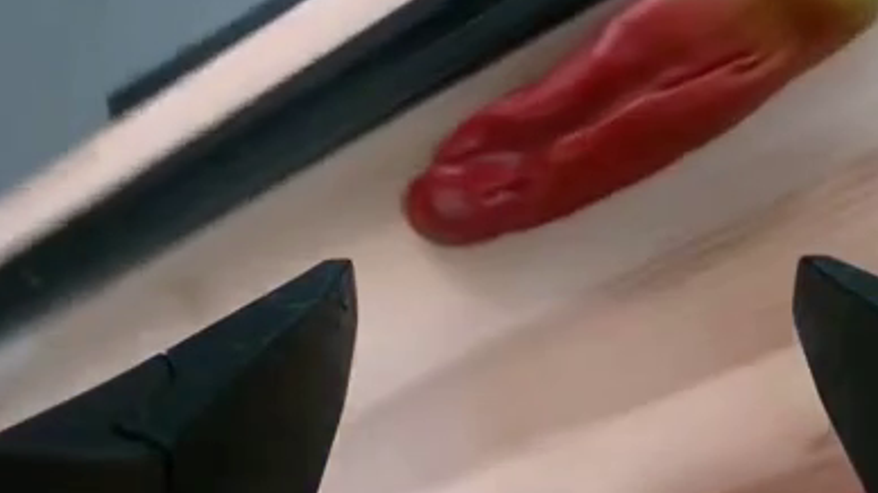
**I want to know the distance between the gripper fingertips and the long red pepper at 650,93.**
6.4 cm.

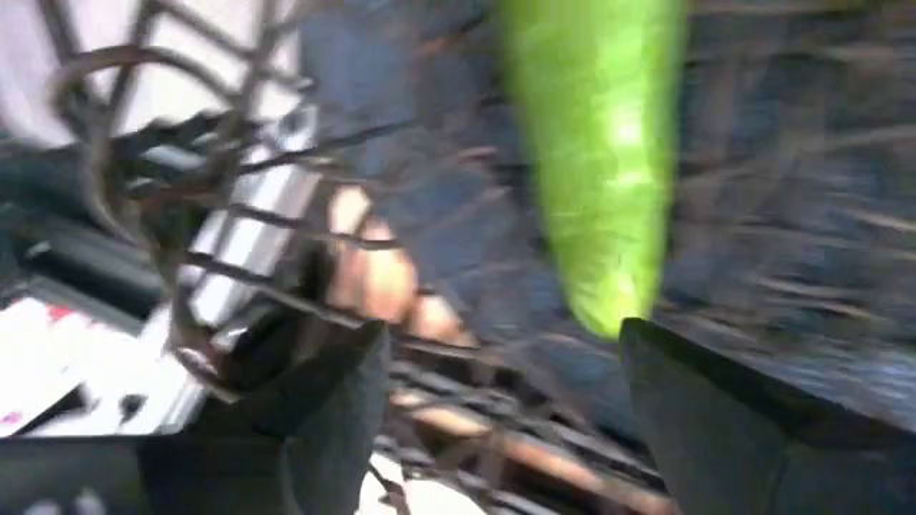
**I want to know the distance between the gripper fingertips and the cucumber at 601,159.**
6.3 cm.

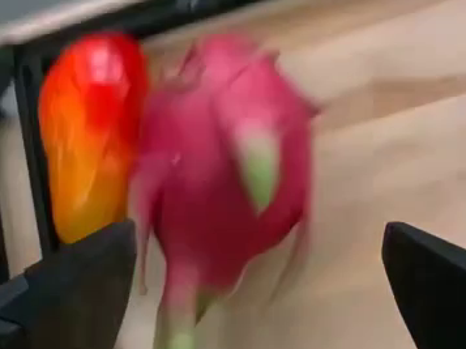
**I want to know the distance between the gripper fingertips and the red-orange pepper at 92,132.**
16.5 cm.

